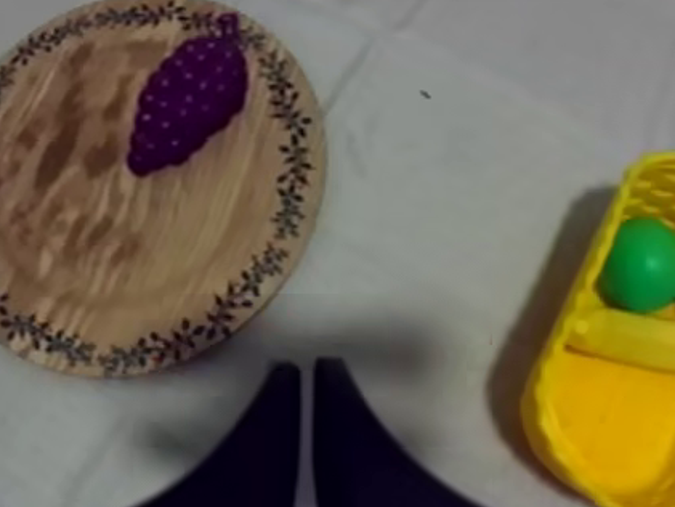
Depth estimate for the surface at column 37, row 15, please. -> 474 mm
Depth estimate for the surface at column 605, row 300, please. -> 405 mm
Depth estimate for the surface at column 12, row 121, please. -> 443 mm
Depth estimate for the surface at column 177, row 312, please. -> 402 mm
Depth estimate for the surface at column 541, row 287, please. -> 424 mm
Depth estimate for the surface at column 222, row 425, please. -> 391 mm
